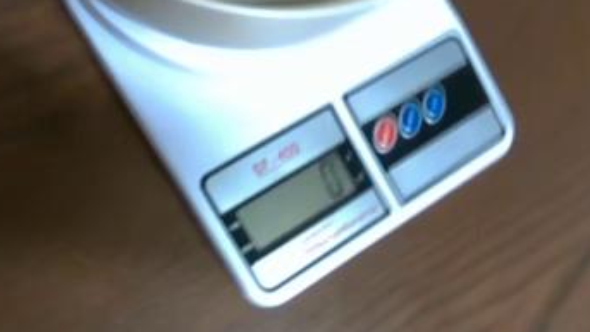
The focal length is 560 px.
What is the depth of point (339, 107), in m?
0.241
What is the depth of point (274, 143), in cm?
23.2
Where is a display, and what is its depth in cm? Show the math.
Location: (284, 209)
Edge pixels: (246, 232), (345, 170)
Size in pixels = sqrt((345 - 246)^2 + (232 - 170)^2) = 117 px
Physical size: about 5.1 cm
Distance from the camera = focal length * physical size / size in pixels = 560 * 5.1 / 117 = 24.4 cm
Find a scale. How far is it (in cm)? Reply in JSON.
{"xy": [322, 133], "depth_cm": 23.9}
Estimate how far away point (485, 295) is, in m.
0.267
